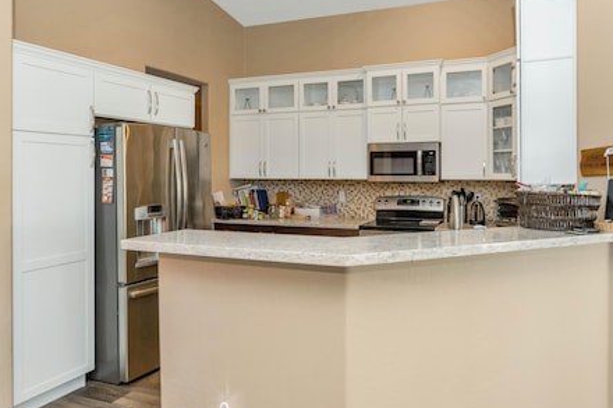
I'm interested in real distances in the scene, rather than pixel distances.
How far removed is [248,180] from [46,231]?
2.86 m

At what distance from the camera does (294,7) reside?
17.5 ft

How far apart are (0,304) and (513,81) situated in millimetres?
3849

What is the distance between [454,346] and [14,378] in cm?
244

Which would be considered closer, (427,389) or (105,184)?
(427,389)

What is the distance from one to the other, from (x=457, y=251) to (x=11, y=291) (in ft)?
8.05

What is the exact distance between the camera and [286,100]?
17.8 feet

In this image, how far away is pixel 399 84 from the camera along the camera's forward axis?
479 centimetres

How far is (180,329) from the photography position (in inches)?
88.0

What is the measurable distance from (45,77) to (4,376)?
171cm

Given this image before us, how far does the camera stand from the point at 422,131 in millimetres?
4718

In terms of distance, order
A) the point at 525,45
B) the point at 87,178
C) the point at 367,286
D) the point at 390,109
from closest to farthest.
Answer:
1. the point at 367,286
2. the point at 525,45
3. the point at 87,178
4. the point at 390,109

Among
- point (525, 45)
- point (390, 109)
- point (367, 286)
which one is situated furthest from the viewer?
point (390, 109)

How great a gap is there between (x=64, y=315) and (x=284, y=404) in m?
1.94

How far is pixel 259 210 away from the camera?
5595mm

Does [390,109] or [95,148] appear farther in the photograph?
[390,109]

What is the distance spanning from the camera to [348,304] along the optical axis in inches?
73.7

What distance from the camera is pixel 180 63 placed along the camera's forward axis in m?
4.99

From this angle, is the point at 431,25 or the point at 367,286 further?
the point at 431,25

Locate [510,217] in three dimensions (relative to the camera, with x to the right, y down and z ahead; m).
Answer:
(1.76, 0.12, 4.26)

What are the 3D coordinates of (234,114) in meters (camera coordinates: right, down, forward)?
(-0.78, -0.99, 5.66)

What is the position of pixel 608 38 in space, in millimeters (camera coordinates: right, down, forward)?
(1573, -865, 2517)

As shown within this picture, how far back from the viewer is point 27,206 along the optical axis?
304 centimetres
